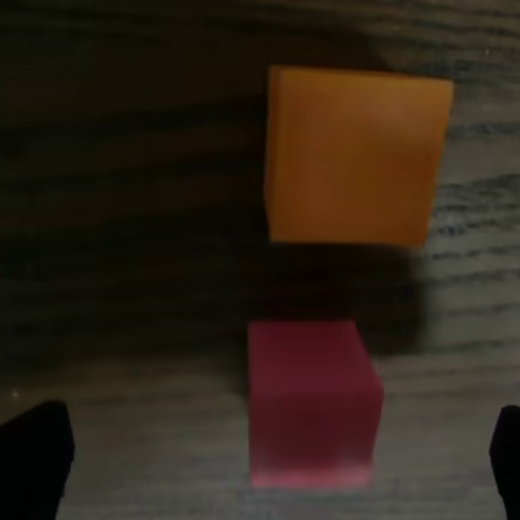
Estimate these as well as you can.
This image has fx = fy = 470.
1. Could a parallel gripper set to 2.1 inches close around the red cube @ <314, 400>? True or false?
True.
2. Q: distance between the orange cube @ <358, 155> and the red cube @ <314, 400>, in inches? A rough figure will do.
2 inches.
